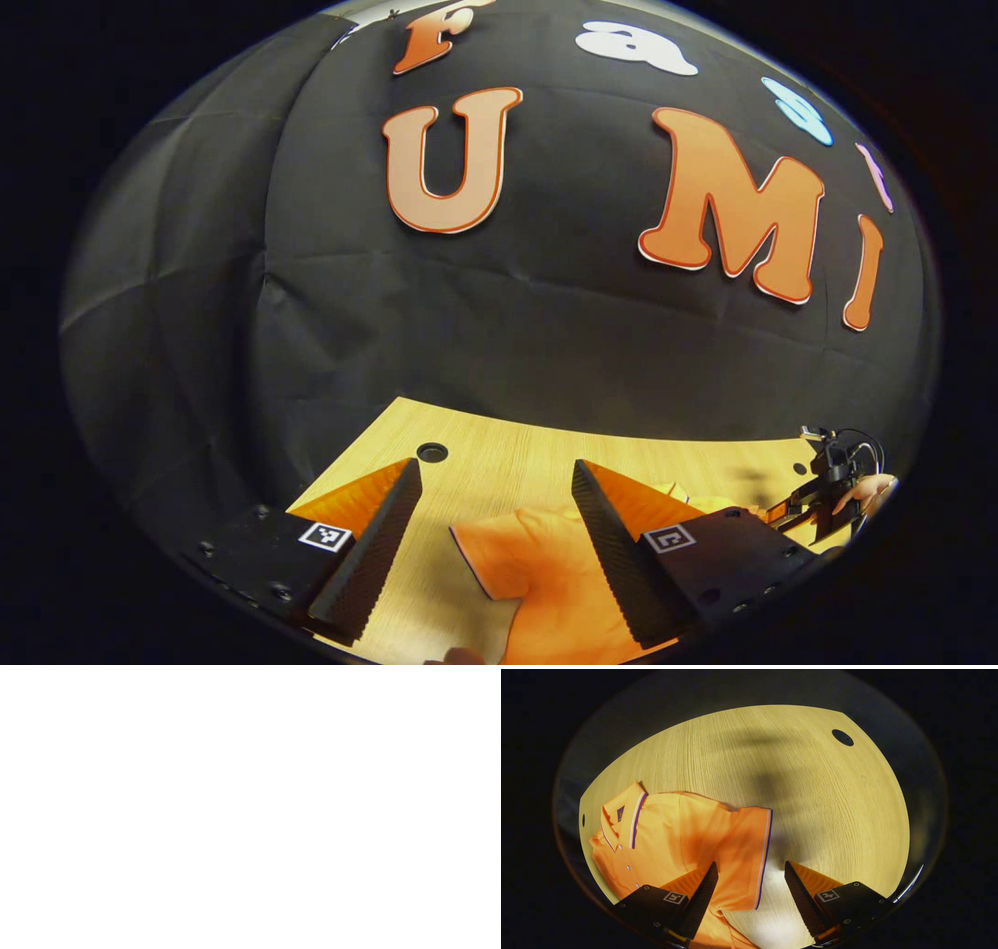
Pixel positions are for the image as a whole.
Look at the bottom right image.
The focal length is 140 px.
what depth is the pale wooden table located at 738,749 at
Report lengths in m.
0.18 meters
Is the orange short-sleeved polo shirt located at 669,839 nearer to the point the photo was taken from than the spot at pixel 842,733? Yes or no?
yes
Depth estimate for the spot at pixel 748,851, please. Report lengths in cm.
15 centimeters
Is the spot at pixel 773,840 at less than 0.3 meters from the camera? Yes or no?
yes
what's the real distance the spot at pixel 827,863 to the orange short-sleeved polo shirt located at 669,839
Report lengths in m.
0.22 meters
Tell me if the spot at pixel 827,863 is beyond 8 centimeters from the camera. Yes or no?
yes
